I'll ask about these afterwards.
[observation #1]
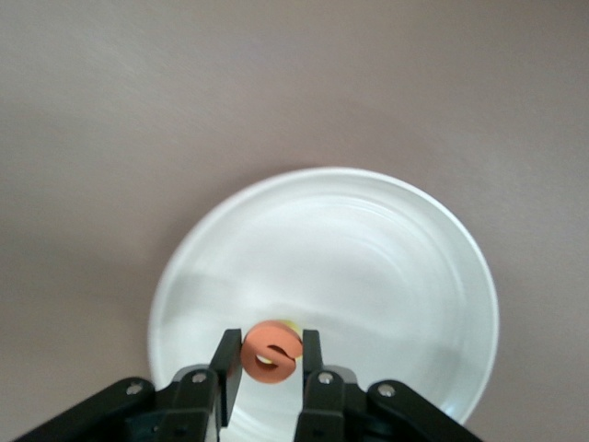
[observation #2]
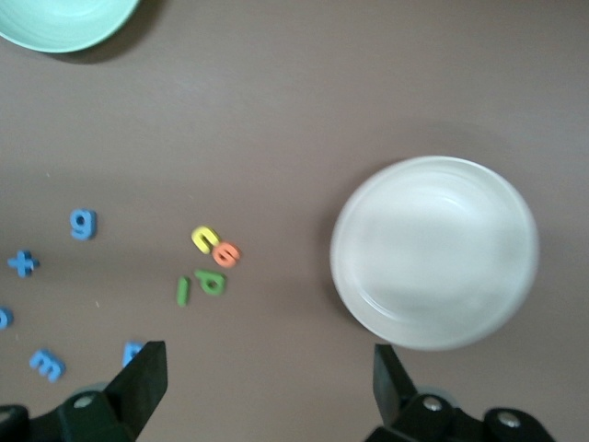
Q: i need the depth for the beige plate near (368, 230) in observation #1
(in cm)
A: About 21.3 cm
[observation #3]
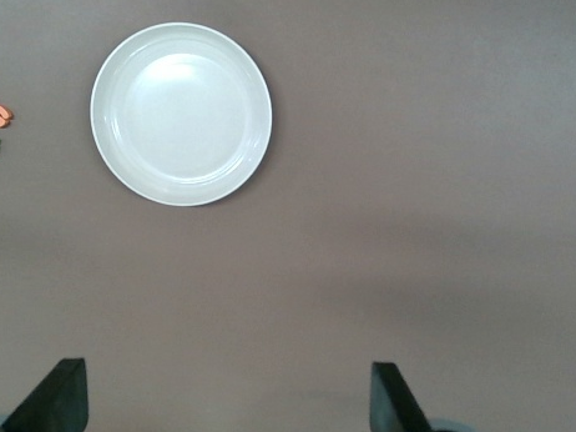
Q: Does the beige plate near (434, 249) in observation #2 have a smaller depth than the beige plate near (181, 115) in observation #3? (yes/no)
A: Yes
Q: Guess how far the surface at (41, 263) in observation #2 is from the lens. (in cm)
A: About 40.9 cm
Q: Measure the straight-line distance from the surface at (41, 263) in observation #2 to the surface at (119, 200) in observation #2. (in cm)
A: About 12.4 cm
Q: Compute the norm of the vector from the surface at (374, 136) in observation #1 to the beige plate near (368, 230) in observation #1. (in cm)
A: About 5.6 cm
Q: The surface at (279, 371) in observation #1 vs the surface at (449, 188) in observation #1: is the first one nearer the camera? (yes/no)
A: Yes
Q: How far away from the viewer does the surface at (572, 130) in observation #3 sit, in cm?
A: About 56.9 cm
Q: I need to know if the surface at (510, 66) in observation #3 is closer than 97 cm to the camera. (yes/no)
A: Yes
